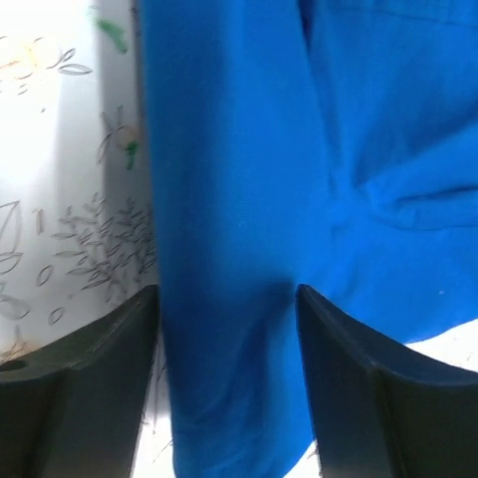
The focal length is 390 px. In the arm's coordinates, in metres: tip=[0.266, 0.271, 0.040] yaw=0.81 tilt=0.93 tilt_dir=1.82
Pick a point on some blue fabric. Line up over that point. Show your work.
Blue fabric: at (325, 129)
Spot straight below the gripper: (227, 293)
Gap right in the picture ≈ 0.061 m
Gap up in the picture ≈ 0.068 m
Picture right, in the arm's axes = (cos(yaw), sin(yaw)) = (cos(0.81), sin(0.81)) = (0.689, 0.724)
Picture up, in the arm's axes = (-sin(yaw), cos(yaw)) = (-0.724, 0.689)
Move = gap right × picture right + gap up × picture up = 0.061 × (0.689, 0.724) + 0.068 × (-0.724, 0.689) = (-0.007, 0.091) m
Goal = tip + move = (0.266, 0.271) + (-0.007, 0.091) = (0.259, 0.362) m
Length of the move = √((-0.007)² + 0.091²) = 0.091 m
Lined up to begin with (within 0.02 m)? 0.091 ≥ 0.02, so no
